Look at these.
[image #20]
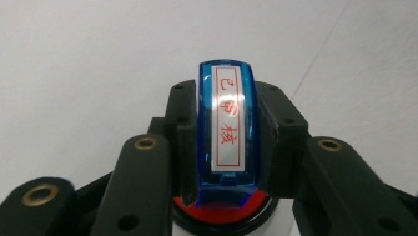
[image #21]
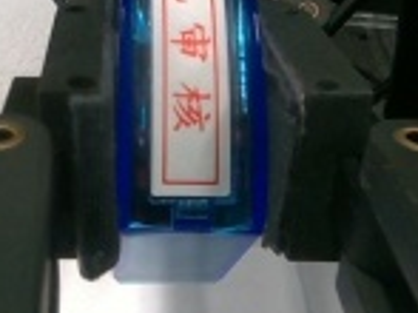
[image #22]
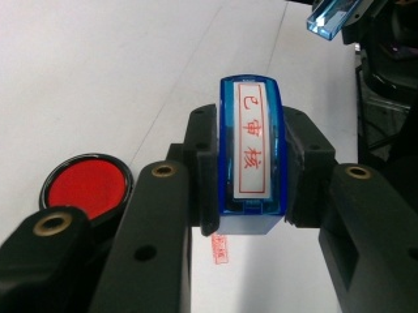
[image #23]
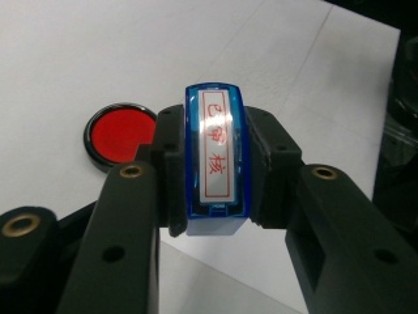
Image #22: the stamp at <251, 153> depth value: 9 centimeters
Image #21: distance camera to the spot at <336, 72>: 9 centimeters
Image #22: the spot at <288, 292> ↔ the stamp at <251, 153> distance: 15 centimeters
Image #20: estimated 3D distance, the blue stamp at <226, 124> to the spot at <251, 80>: 2 centimeters
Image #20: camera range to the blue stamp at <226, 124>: 10 centimeters
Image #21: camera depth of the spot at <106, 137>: 8 centimeters
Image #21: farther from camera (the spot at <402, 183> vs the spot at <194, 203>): The spot at <194, 203>
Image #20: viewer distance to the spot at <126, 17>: 21 centimeters
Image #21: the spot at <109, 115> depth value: 8 centimeters
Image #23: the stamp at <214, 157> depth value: 10 centimeters
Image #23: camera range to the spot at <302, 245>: 8 centimeters
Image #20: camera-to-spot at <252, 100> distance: 10 centimeters
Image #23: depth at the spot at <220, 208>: 10 centimeters
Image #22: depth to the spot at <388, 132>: 110 centimeters
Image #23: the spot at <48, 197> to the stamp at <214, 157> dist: 16 centimeters
